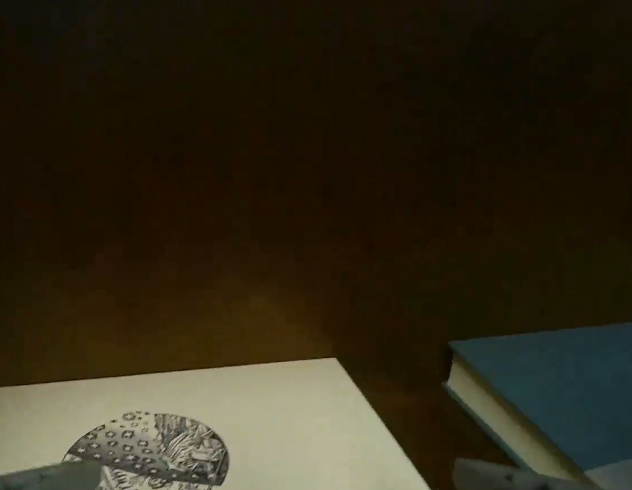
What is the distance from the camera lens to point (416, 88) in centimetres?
29.7

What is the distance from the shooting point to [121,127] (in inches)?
10.07

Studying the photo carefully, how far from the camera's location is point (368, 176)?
1.002 feet

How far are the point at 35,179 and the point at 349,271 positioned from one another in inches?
6.87

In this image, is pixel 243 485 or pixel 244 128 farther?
pixel 244 128

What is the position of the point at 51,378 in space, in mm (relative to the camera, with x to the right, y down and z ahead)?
(-145, 71, 282)

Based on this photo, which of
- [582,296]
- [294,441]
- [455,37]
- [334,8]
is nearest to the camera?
[294,441]

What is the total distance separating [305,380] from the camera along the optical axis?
0.997 feet

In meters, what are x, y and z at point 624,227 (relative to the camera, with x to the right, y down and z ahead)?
(0.214, -0.015, 0.378)

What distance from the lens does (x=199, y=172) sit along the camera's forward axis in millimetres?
275

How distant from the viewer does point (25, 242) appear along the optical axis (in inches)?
10.13

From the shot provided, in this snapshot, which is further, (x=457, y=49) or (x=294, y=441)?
(x=457, y=49)

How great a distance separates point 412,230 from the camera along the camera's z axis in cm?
32.5

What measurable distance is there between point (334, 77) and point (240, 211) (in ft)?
0.268

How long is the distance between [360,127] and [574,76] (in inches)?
5.38

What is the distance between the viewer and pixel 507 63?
12.17 inches

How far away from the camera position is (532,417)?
11.08 inches

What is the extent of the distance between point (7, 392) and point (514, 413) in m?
0.275

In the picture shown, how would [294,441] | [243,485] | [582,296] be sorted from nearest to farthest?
[243,485] → [294,441] → [582,296]

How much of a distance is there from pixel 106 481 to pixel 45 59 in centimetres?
18.7

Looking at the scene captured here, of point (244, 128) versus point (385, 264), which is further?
point (385, 264)

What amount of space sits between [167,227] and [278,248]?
0.061 metres

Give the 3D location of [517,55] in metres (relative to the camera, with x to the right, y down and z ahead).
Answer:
(0.112, -0.105, 0.310)
